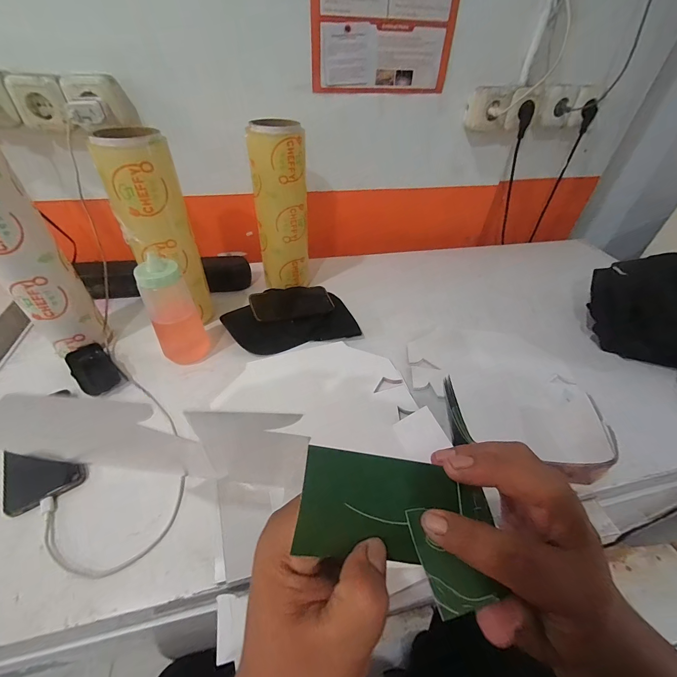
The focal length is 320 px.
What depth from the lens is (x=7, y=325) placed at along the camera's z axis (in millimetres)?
602

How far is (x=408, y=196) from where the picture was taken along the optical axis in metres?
0.874

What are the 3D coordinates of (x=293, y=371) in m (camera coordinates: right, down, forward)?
(-0.073, 0.054, 0.510)

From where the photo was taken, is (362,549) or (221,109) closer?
(362,549)

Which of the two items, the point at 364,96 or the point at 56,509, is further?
the point at 364,96

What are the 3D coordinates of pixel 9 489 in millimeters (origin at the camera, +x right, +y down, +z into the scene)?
(-392, 179, 376)

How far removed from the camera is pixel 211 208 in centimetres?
73.5

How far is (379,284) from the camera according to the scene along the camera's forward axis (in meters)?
0.731

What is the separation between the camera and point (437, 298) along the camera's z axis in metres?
0.734

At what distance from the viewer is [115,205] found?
1.483 ft

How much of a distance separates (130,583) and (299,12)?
0.884 metres

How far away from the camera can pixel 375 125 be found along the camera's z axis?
2.379 ft

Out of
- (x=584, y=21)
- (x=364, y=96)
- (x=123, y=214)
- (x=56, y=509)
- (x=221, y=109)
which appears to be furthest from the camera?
(x=584, y=21)

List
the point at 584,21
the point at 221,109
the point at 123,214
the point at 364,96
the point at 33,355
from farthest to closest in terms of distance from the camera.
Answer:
the point at 584,21
the point at 364,96
the point at 221,109
the point at 33,355
the point at 123,214

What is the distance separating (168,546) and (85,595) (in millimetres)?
76

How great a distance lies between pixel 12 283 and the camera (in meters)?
0.441

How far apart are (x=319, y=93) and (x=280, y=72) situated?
0.282ft

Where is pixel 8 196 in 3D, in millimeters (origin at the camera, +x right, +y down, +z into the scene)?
(-408, -176, 390)

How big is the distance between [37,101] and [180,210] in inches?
13.54

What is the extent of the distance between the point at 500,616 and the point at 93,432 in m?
0.500

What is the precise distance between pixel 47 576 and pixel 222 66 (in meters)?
0.785

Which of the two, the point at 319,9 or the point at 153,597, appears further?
the point at 319,9

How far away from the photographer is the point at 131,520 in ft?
1.177
